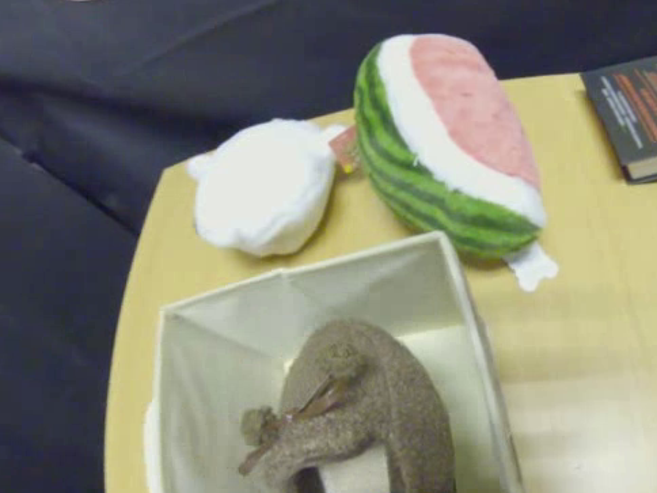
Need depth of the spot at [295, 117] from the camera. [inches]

28.6 in

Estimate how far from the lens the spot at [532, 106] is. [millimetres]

473 mm

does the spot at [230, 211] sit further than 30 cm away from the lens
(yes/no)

yes

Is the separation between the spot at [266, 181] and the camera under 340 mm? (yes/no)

no

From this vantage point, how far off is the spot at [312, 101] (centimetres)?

69.6 cm

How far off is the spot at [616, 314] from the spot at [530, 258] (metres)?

0.096 m

